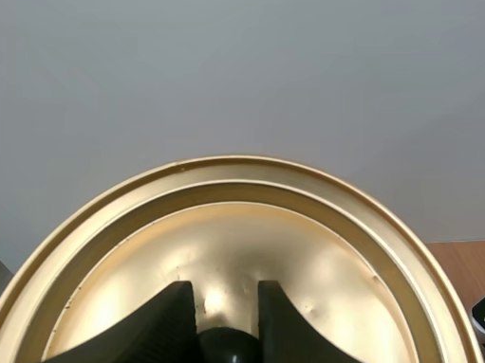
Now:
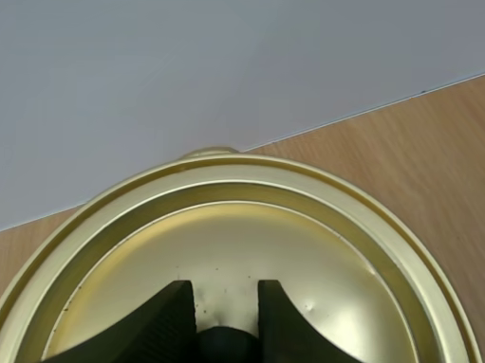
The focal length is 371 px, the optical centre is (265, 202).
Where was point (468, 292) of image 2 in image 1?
hidden
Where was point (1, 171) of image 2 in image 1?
hidden
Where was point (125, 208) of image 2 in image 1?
moved
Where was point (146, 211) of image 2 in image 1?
moved
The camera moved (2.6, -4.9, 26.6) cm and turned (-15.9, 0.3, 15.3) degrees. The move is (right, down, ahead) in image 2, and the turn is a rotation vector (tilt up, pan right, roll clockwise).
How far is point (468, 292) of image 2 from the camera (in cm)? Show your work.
Match in image 1: hidden, so can't triangulate
Estimated depth: about 20.8 cm
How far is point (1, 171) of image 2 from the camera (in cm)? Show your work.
Match in image 1: hidden, so can't triangulate
Estimated depth: about 26.0 cm
